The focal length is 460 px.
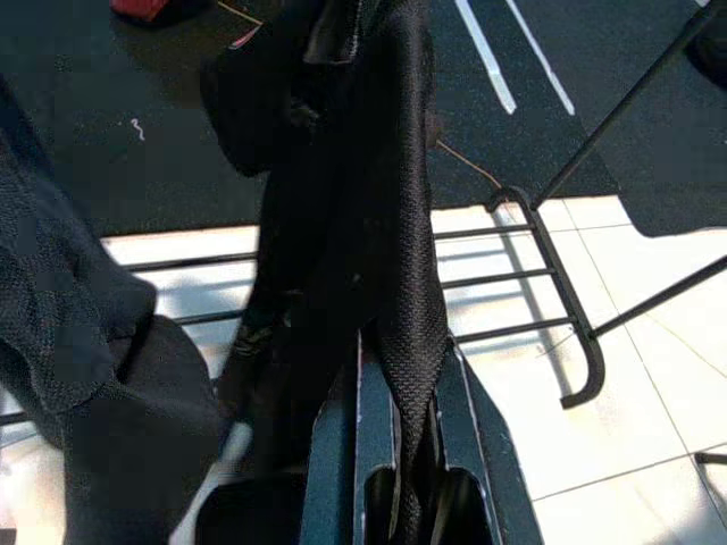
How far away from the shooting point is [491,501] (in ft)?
0.205

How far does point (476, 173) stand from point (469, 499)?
101.9cm

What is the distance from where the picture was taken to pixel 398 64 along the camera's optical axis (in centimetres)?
10.7

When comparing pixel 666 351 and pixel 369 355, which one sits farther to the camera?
pixel 666 351

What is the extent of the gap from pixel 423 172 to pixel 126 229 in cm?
79.8

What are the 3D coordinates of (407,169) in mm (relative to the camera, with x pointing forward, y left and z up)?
(94, -8, 21)

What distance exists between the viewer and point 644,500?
2.743ft

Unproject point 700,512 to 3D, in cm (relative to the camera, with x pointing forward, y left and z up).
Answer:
(84.8, -61.2, -44.3)

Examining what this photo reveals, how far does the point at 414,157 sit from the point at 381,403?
0.164ft

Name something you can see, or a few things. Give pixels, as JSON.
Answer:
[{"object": "black fabric", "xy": [375, 226]}]

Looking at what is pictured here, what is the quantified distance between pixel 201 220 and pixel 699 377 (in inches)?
41.39

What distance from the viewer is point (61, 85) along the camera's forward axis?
86.0 centimetres

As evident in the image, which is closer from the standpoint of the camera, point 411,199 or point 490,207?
point 411,199

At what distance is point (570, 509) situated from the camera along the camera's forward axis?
0.798 meters

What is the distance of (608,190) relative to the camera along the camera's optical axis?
3.611ft

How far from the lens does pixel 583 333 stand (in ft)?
2.646

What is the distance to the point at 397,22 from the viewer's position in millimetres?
111

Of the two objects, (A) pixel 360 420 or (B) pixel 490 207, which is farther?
(B) pixel 490 207
